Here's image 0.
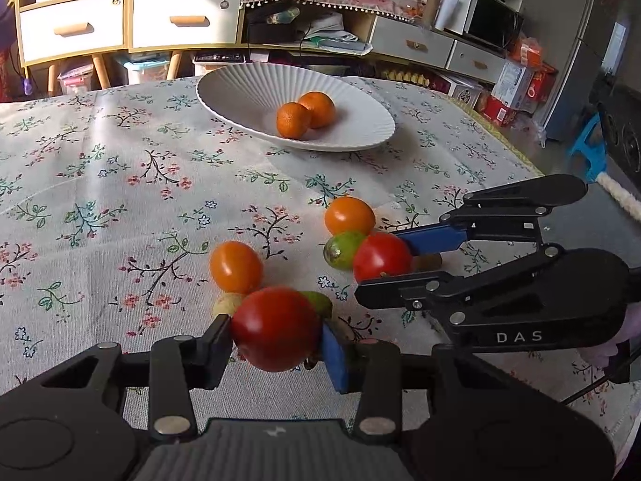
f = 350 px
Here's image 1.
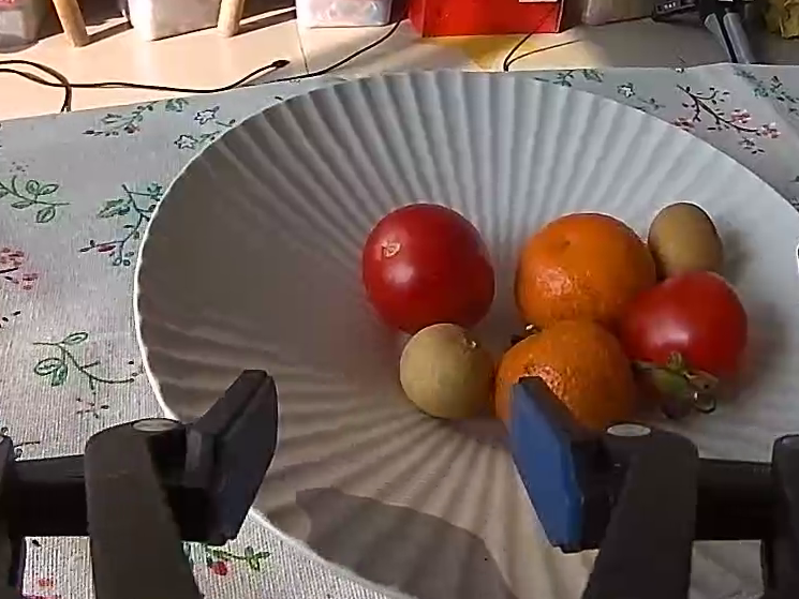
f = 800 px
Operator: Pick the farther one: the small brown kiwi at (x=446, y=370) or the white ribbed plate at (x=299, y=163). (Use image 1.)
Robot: It's the white ribbed plate.
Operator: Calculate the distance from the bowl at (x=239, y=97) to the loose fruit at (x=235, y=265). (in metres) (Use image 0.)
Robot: 0.235m or so.
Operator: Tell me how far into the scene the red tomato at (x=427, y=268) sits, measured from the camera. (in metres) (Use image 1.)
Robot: The camera is 0.217m from the red tomato at (x=427, y=268).
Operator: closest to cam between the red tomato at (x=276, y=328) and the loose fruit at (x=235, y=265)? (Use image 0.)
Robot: The nearer one is the red tomato.
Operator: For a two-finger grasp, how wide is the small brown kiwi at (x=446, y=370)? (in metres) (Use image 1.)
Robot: Maybe 0.024m.
